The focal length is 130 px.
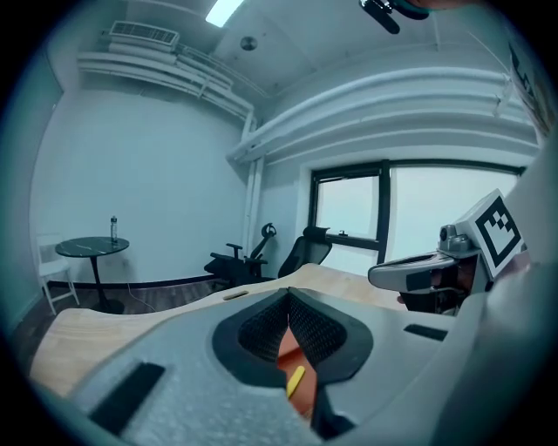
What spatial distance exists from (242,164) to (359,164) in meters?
1.810

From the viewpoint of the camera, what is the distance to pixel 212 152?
172.1 centimetres

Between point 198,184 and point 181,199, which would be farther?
point 198,184

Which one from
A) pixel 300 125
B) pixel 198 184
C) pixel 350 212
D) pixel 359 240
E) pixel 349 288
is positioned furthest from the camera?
pixel 198 184

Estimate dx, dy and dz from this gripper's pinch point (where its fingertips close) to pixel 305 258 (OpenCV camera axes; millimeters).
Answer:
(206, 286, 1130)

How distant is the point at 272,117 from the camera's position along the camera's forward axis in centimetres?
184.7

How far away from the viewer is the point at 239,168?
209.1cm

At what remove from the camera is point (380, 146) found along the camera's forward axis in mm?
948

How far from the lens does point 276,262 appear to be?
1.716 m

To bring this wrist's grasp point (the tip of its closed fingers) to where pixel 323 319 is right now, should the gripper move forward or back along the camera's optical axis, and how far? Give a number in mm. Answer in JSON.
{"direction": "back", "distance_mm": 44}

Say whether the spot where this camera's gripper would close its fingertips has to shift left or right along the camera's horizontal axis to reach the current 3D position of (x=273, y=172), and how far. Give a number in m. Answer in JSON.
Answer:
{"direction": "left", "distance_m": 0.160}

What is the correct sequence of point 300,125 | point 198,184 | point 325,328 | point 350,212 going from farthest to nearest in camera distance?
point 198,184 > point 350,212 > point 300,125 > point 325,328

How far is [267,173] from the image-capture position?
2024 millimetres

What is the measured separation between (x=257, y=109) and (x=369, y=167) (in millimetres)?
2166

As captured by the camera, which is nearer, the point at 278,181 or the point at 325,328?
the point at 325,328

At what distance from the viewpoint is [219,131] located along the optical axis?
173.6 cm

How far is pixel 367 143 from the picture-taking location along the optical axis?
1.033 m

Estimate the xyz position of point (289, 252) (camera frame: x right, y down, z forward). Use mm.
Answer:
(69, 356, 1591)

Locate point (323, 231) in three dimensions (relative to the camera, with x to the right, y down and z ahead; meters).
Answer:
(0.383, 0.079, 1.245)

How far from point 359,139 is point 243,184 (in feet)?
5.977

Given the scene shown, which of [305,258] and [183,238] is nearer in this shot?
[305,258]

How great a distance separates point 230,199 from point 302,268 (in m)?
1.662

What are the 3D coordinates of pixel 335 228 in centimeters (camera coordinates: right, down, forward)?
(63.6, 6.8, 156.0)

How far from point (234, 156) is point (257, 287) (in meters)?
1.983

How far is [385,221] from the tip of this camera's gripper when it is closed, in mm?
1400

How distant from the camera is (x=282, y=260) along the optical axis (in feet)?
5.444

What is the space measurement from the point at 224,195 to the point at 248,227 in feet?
2.160
